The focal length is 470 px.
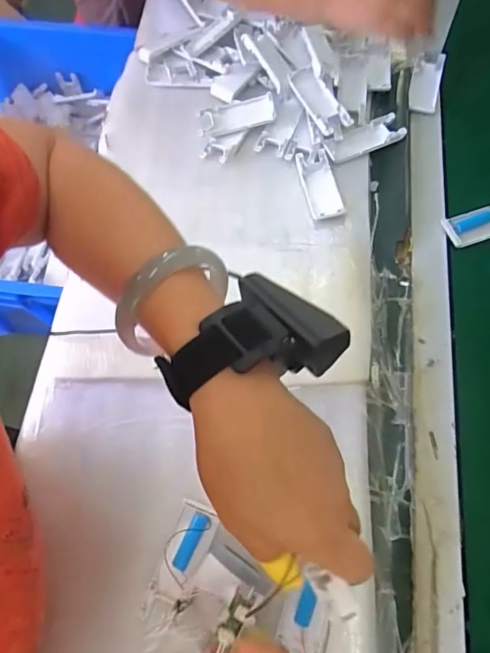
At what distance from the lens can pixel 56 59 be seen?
35.68 inches

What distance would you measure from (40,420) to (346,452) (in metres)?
0.317

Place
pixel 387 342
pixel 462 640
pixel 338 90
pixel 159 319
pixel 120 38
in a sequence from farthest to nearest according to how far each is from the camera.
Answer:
pixel 120 38 > pixel 338 90 > pixel 387 342 > pixel 462 640 > pixel 159 319

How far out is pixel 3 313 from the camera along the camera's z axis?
2.370 feet

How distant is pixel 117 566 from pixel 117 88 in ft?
2.067

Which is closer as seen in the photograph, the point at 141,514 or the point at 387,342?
the point at 141,514

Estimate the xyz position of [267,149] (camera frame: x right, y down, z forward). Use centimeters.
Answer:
(3.0, -23.5, 62.5)

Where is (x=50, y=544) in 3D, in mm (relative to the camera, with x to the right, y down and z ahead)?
(-183, 206, 445)

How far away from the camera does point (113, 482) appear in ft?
1.541

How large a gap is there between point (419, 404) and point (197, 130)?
44.0 cm

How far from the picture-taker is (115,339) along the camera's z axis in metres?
0.517

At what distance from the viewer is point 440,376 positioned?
501 millimetres

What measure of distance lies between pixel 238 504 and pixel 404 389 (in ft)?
1.034

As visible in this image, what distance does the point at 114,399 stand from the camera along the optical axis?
0.502m

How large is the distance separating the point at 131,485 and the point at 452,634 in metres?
0.316

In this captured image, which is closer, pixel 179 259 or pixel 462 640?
pixel 179 259

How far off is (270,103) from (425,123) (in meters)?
0.215

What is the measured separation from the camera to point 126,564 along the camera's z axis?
0.434m

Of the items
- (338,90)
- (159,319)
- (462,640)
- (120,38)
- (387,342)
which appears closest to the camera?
(159,319)

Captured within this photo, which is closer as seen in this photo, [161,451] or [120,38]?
[161,451]

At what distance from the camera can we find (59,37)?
85.8cm

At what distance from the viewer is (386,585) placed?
1.386 feet

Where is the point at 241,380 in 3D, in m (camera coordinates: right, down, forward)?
(-0.001, 0.026, 0.226)
